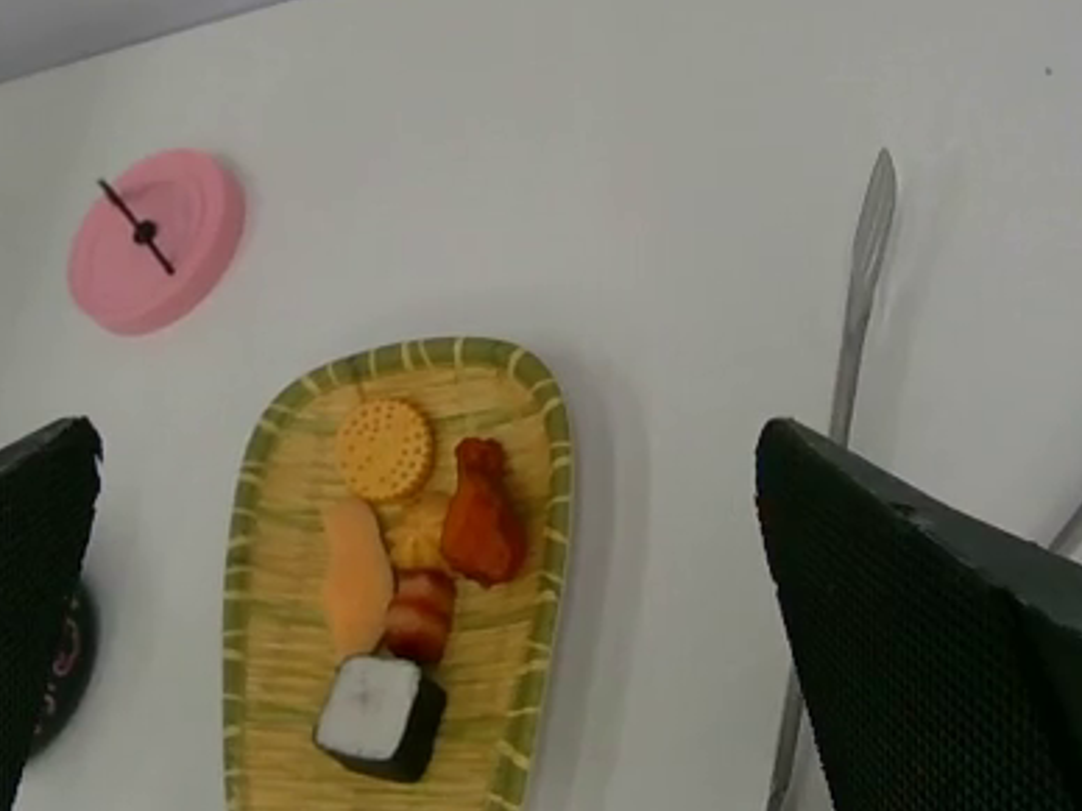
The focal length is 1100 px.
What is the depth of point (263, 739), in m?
0.455
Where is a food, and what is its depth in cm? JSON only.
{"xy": [380, 714], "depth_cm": 41.8}
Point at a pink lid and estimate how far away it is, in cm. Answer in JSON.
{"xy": [182, 190], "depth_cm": 67.2}
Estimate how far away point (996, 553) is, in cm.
9.8
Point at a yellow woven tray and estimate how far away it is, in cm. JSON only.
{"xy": [486, 388], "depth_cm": 49.2}
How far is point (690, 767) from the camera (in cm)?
39.9
